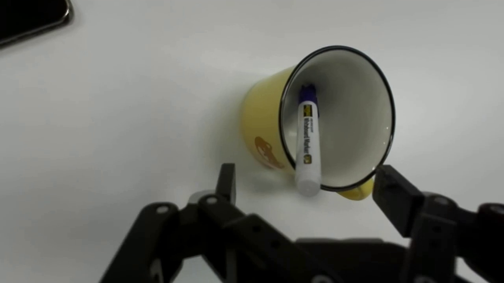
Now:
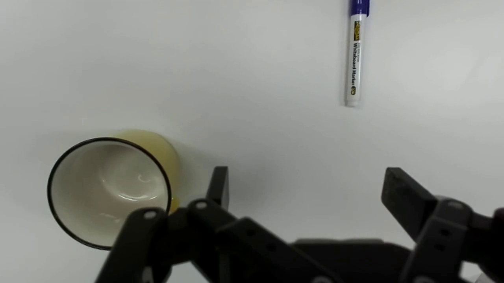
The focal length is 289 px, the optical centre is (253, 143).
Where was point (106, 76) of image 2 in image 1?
[266, 11]
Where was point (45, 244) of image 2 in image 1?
hidden
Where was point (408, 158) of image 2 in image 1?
[487, 137]
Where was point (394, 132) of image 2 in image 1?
[479, 112]
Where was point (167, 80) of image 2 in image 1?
[322, 29]
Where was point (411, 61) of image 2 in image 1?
[489, 52]
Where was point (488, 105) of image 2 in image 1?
out of view
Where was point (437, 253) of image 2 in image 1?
on the gripper
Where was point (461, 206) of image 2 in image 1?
on the gripper
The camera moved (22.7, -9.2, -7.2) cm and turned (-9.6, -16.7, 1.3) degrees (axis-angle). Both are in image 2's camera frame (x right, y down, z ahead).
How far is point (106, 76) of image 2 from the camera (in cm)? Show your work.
In image 1: (266, 11)
Lens distortion: small
Corrected for the turn = (266, 11) rotated by (9.6, 16.7, -1.3) degrees = (356, -65)
Shift in x = 356 - 106 = 250 px
Pixels from centre = 356 - 253 = 103 px
Depth = (focal length · move right - pixels from centre · move ahead) / shift = (289 · 22.7 - 103 · (-7.2)) / 250 = (6560.3 - (-741.6)) / 250 = 7301.9 / 250 = 29.2 cm
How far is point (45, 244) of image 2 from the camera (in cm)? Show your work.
In image 1: hidden, so can't triangulate
Estimated depth ≈ 32.0 cm
